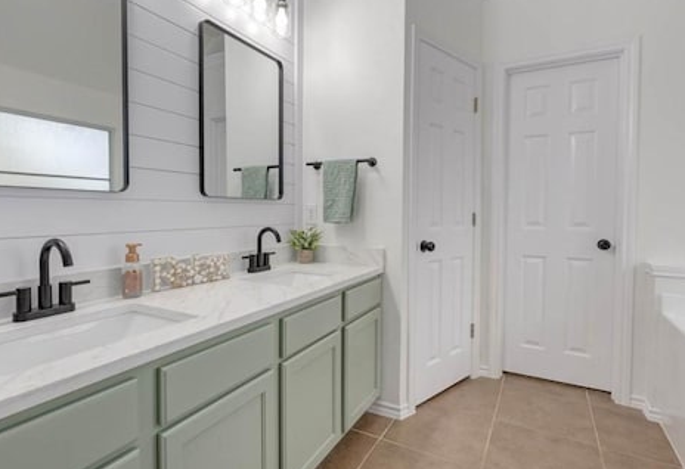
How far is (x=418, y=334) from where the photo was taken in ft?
8.09

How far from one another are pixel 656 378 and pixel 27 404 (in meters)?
2.91

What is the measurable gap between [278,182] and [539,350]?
2070mm

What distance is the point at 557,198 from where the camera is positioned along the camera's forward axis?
110 inches

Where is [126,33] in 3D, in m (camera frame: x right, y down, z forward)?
(-0.81, -0.75, 1.47)

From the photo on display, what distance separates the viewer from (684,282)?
93.2 inches

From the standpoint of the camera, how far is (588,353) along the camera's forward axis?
2773 millimetres

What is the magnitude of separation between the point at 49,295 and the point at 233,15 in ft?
5.08

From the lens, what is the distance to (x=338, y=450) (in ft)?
6.74

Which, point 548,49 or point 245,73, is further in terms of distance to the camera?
point 548,49

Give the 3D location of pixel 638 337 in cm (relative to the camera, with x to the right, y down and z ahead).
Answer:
(173, 60, 259)

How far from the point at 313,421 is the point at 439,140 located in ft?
5.63

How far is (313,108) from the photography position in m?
2.51

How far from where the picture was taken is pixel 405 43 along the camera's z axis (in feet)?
7.32

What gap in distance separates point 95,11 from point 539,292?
2892 mm

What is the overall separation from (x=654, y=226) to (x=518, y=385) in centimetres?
126

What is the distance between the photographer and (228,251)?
2.02 m

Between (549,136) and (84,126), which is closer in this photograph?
(84,126)

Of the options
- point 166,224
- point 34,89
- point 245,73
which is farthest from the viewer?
point 245,73

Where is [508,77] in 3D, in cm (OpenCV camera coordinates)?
(111, -107, 285)

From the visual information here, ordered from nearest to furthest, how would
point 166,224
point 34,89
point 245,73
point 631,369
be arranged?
point 34,89
point 166,224
point 245,73
point 631,369

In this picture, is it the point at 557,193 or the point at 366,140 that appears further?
the point at 557,193

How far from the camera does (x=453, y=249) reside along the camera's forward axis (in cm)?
270
